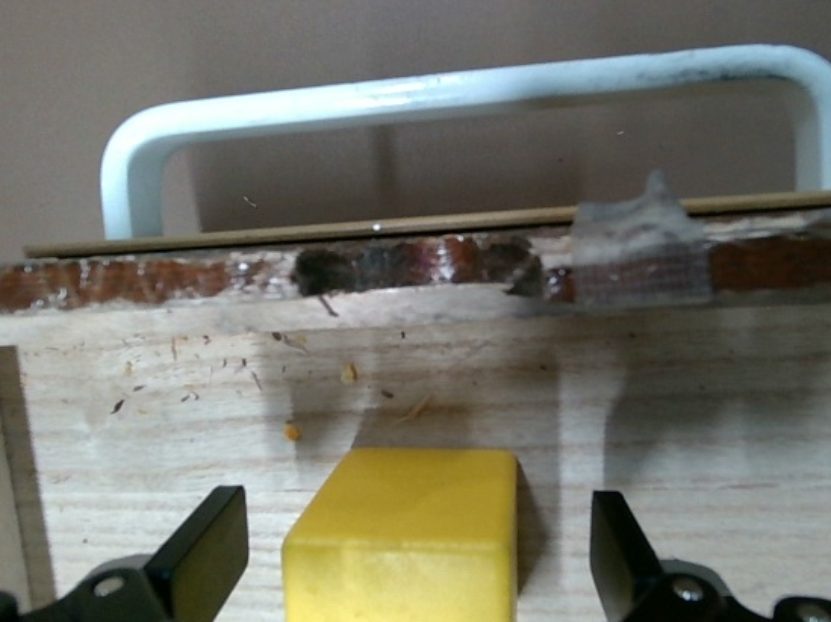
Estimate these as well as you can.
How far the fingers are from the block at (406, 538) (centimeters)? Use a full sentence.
Measured from the fingertips, the block at (406, 538) is 3.9 centimeters away.
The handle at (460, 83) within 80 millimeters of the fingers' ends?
no
